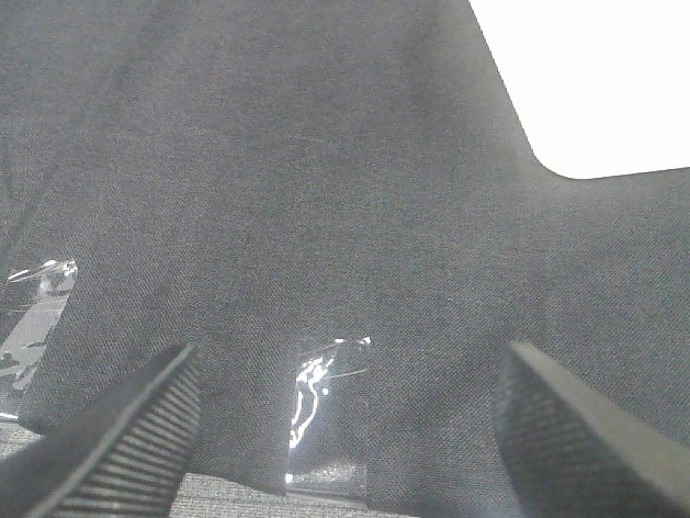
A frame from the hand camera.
The estimated depth of the spot at pixel (597, 226) from the camera is 399 mm.
Relative to the camera, the spot at pixel (304, 243) is deeper than the spot at pixel (226, 393) by 55 mm.
Along the camera's viewing axis, the spot at pixel (569, 224) is 401 mm out.
In camera coordinates, the spot at pixel (153, 206) has a depth of 418 mm.
The vector from the spot at pixel (171, 125) to the spot at pixel (569, 224) has a length of 328 mm.
The spot at pixel (128, 33) appears at a camera distance of 527 mm.
In camera coordinates, the spot at pixel (171, 125) has a depth of 462 mm.
